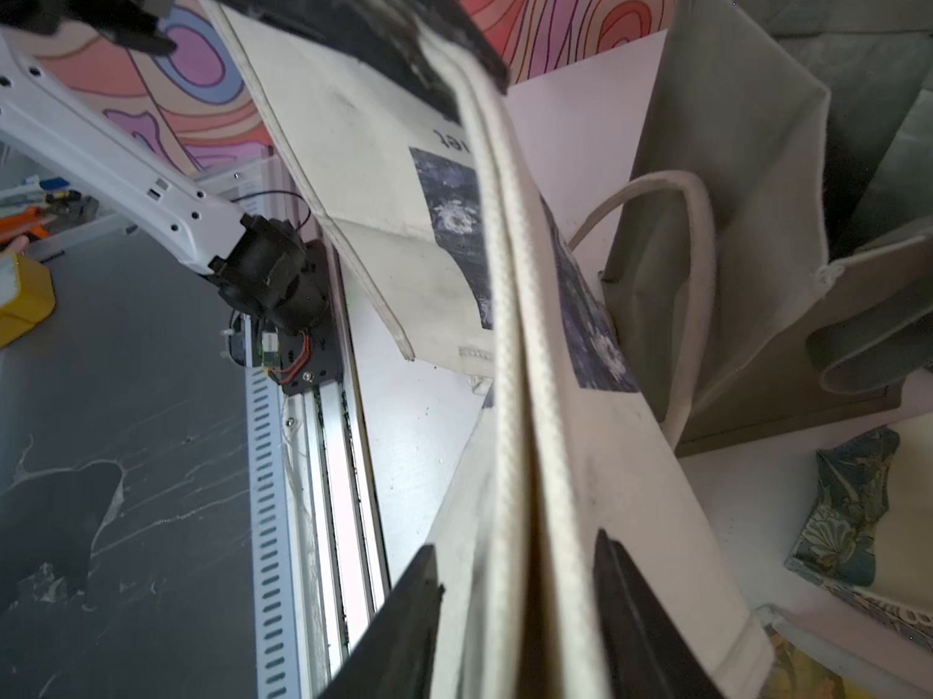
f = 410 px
How much more must the gripper move forward for its fingers to be level with the grey-green bag at pixel (909, 185)? -> 225 mm
how much do we shift the wrist sideways to center the fingers on the grey-green bag at pixel (909, 185) -> 254 mm right
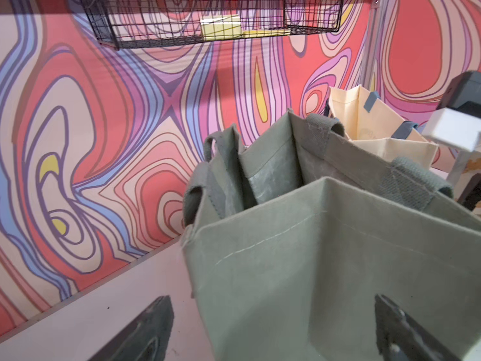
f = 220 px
How much more must the gripper move forward for its fingers to be level with the grey-green bag at pixel (319, 226)? -> 76 mm
how much do we shift the wrist sideways to center the fingers on the grey-green bag at pixel (319, 226) -> 38 mm right
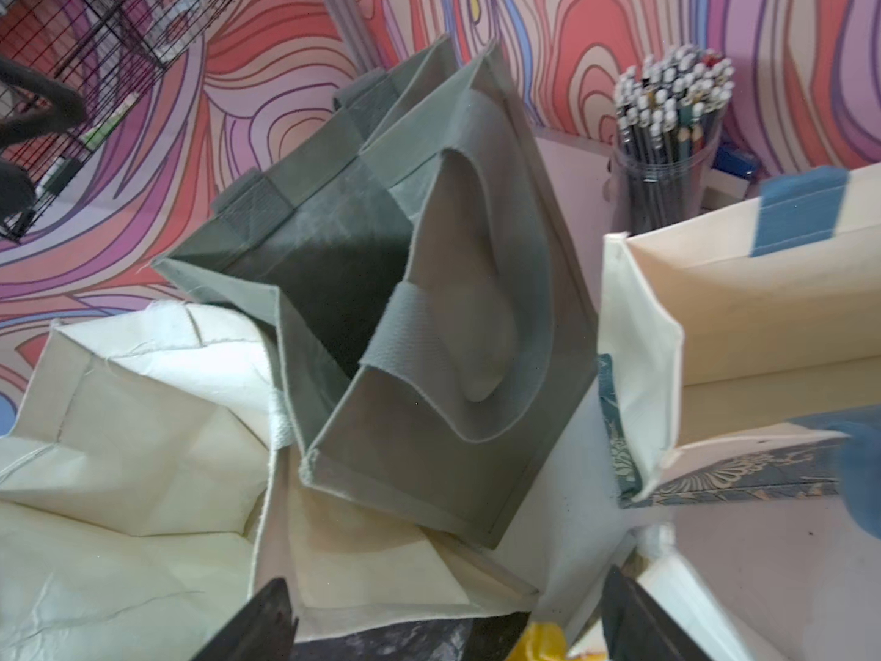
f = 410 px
How much more must the gripper move forward for its fingers to be level with the canvas bag at pixel (101, 533)? -> 191 mm
how much do we shift the wrist sideways to center the fingers on the canvas bag at pixel (101, 533) -> 306 mm left
